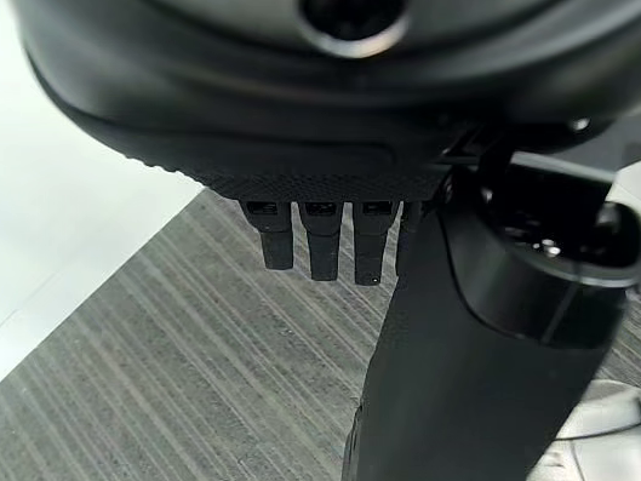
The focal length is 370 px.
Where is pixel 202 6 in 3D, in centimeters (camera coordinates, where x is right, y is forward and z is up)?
(-1.4, 4.8, 2.8)

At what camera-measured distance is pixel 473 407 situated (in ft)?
0.191

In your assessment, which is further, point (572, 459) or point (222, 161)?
point (572, 459)

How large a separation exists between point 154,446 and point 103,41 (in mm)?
682

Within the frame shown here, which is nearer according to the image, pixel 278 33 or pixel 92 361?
pixel 278 33

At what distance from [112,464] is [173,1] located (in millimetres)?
738

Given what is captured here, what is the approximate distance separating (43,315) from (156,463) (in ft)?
1.060

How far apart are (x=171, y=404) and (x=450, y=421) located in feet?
2.095

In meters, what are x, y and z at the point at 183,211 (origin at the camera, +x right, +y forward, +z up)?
(-0.239, 0.671, 0.049)

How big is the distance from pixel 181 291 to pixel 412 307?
630mm

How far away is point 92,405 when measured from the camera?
62.0 cm

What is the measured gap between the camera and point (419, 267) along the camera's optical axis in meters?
0.062

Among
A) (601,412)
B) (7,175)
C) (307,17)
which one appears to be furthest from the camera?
(7,175)

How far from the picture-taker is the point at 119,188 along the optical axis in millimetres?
642

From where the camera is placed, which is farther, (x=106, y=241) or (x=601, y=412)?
(x=106, y=241)

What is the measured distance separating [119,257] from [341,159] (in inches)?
28.24

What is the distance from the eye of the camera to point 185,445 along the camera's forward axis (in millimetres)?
576

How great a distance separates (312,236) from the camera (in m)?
0.158

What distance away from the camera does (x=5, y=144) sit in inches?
18.95

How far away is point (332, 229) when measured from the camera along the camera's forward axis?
14.8 cm

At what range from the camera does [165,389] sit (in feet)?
1.979

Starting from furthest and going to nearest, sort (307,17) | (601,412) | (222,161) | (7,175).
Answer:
1. (7,175)
2. (601,412)
3. (222,161)
4. (307,17)

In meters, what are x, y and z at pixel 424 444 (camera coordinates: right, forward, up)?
(0.020, 0.068, -0.040)
